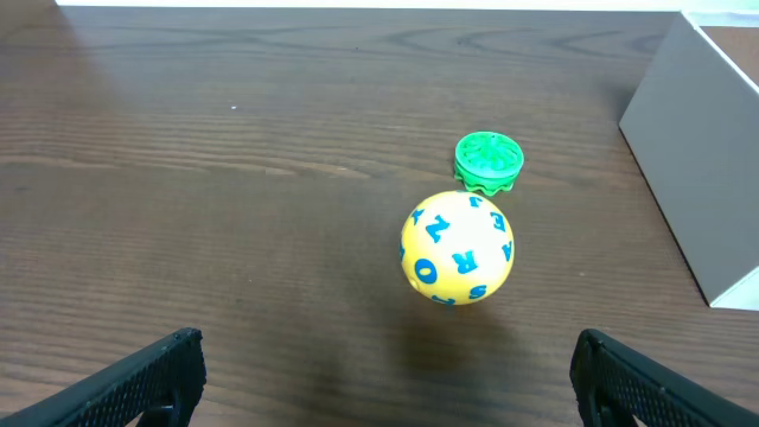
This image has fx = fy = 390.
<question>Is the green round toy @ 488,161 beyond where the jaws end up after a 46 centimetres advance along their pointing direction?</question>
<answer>no</answer>
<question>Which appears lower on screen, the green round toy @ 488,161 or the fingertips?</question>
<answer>the fingertips</answer>
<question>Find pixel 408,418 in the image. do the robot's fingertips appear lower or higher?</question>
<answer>higher</answer>
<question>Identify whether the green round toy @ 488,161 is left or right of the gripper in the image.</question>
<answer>right</answer>
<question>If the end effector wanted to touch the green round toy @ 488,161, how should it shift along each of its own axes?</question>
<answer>right 8.0 centimetres, down 2.1 centimetres and forward 20.9 centimetres</answer>
